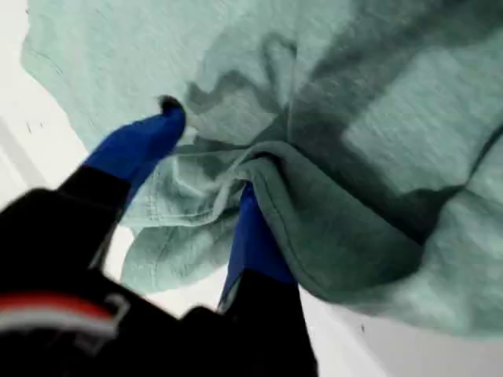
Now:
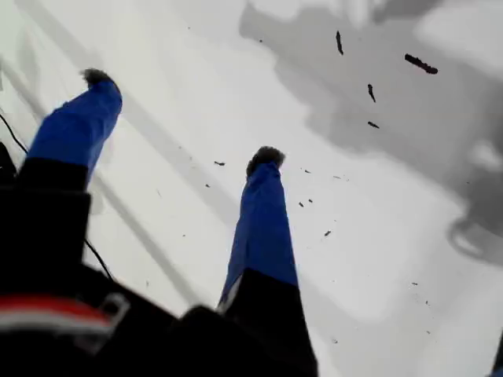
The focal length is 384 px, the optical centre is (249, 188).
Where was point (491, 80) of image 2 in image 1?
out of view
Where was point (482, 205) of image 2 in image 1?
out of view
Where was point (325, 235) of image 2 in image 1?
out of view
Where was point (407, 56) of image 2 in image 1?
out of view
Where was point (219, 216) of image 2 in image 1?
out of view
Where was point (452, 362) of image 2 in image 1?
out of view
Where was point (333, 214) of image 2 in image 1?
out of view
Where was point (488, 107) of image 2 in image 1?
out of view
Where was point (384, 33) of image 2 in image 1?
out of view
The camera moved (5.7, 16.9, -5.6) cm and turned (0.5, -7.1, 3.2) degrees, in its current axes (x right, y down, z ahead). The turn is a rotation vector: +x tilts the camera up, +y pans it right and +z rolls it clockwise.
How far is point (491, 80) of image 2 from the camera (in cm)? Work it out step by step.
Match in image 1: out of view, so can't triangulate
Depth ≈ 15.3 cm
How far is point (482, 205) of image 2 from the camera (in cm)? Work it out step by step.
Match in image 1: out of view, so can't triangulate
Depth ≈ 17.5 cm
